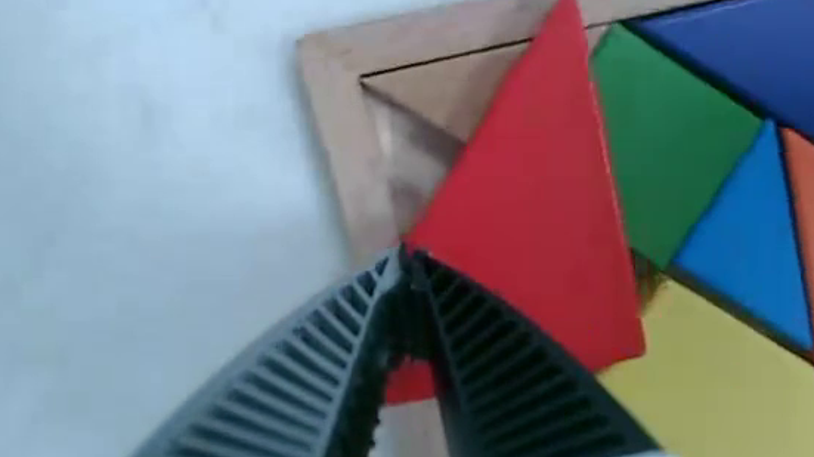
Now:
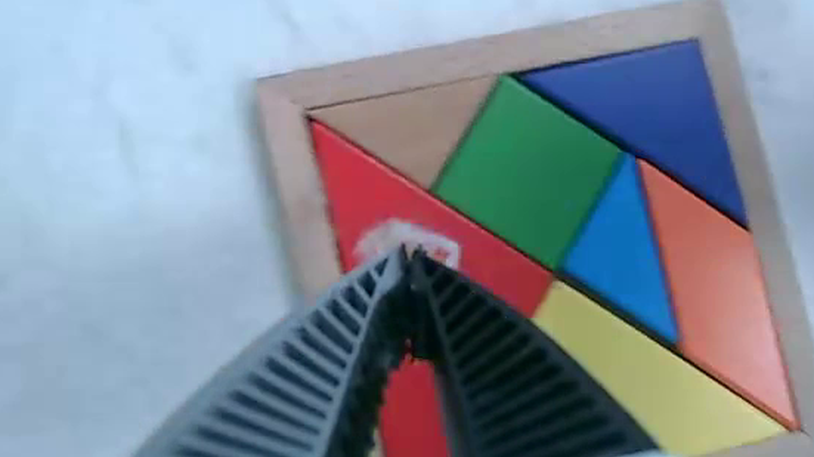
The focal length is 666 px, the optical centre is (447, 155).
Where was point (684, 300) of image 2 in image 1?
out of view
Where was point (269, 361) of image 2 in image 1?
on the gripper
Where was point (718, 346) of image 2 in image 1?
out of view
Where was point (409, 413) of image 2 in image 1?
hidden
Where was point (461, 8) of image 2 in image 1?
out of view
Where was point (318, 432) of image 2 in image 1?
on the gripper
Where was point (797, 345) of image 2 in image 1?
out of view
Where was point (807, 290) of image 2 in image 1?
out of view
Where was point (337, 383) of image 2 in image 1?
on the gripper
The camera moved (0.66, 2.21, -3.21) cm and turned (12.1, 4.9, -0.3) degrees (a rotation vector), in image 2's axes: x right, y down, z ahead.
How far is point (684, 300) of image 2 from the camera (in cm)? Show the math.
Match in image 1: out of view, so can't triangulate
Depth by eye ≈ 16.3 cm
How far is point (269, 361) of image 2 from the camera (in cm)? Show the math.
Match in image 1: it moves with the camera, so can't triangulate
Depth by eye ≈ 9.5 cm
